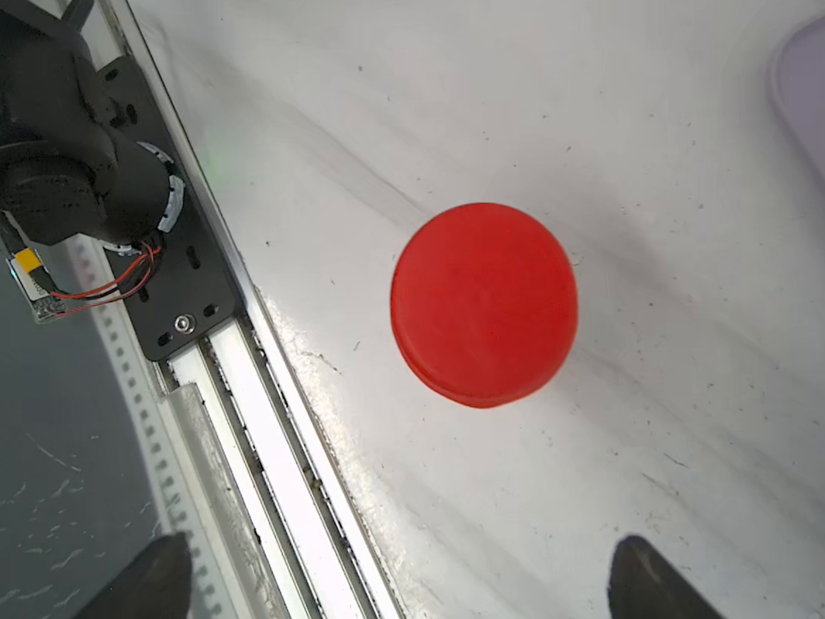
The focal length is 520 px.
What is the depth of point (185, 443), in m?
0.326
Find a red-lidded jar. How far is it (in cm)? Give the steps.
Position in the image: (482, 303)
Opposite edges: (390, 306), (578, 306)
Apparent span = 578 − 390 = 188 px
Real span ≈ 6.4 cm
Distance = focal length × real span / apparent span = 520 × 6.4 / 188 = 17.7 cm
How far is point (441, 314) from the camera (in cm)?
18.1
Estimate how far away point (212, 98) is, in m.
0.363
